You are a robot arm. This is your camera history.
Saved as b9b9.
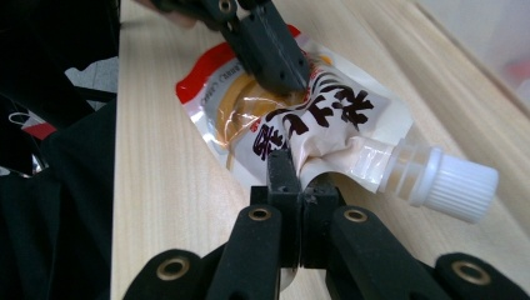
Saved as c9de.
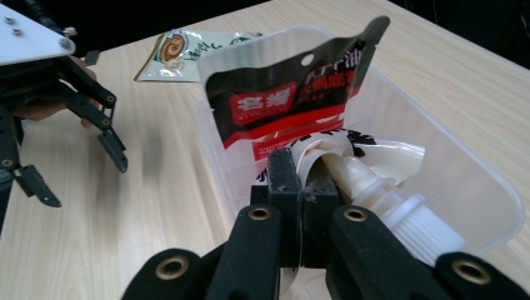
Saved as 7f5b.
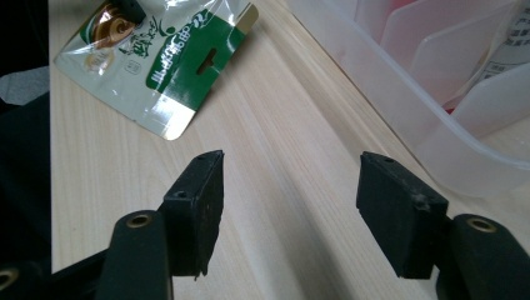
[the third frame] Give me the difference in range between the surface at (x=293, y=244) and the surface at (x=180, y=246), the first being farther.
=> 72mm.
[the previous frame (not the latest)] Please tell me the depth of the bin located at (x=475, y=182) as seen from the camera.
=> 155mm.
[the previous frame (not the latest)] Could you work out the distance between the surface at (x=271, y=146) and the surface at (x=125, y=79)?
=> 316mm.
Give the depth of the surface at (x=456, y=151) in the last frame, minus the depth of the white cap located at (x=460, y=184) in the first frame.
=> 32mm.
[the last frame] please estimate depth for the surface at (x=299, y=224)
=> 146mm.
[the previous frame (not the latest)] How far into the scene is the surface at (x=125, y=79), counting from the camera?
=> 408mm.
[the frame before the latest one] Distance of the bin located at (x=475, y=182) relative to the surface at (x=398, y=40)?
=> 313mm.
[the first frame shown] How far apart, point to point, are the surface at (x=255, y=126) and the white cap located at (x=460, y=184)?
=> 70mm.
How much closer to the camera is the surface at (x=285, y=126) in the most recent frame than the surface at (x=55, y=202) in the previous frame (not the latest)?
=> 33mm.
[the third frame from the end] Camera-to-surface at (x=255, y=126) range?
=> 107mm.
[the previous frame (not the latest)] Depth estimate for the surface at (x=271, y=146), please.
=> 202mm.
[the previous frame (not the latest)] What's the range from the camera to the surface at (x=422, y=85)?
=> 333mm.
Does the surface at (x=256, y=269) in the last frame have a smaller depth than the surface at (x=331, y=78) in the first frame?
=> No.
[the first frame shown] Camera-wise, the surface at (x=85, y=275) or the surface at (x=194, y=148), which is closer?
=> The surface at (x=194, y=148).
